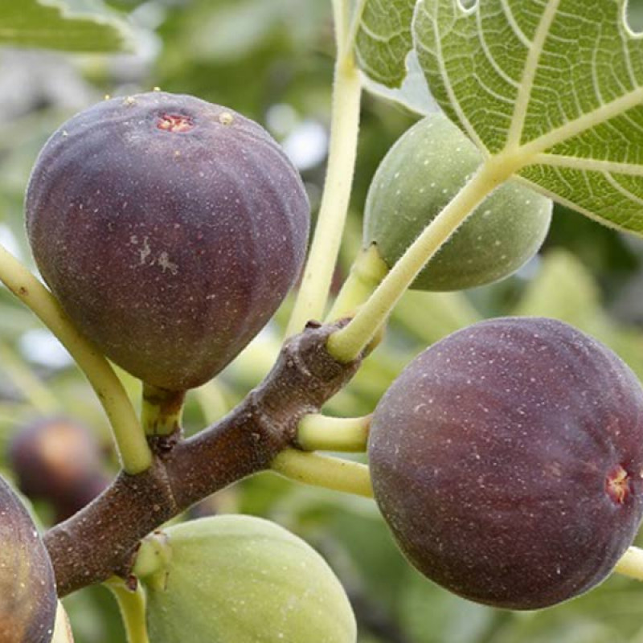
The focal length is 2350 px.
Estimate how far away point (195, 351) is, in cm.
38.6
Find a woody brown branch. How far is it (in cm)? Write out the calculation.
Pixel: (198, 465)
Endpoints: (56, 574), (358, 362)
Apparent span = √((358 - 56)² + (574 - 362)²) = 369 px
True span ≈ 6.2 cm
Depth = focal length · true span / apparent span = 2350 · 6.2 / 369 = 39.5 cm
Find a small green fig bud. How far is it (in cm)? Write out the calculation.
Pixel: (428, 195)
Endpoints: (380, 165), (526, 260)
Apparent span = √((526 - 380)² + (260 - 165)²) = 174 px
True span ≈ 3.2 cm
Depth = focal length · true span / apparent span = 2350 · 3.2 / 174 = 43.2 cm
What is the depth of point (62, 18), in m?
0.512
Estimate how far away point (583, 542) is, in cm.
36.7
